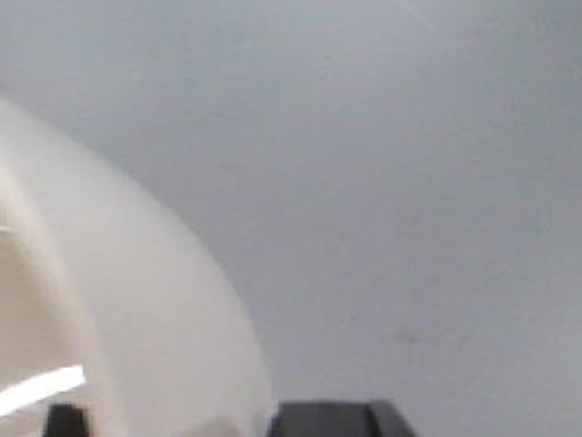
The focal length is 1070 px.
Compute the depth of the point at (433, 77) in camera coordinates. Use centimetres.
approximately 168.1 centimetres
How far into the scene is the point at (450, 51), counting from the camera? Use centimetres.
approximately 172.8 centimetres
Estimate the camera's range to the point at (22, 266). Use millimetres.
approximately 175 millimetres
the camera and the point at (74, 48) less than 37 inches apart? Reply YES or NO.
NO
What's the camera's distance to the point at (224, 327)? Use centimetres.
approximately 14.4 centimetres
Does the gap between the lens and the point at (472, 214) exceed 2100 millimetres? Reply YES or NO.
NO
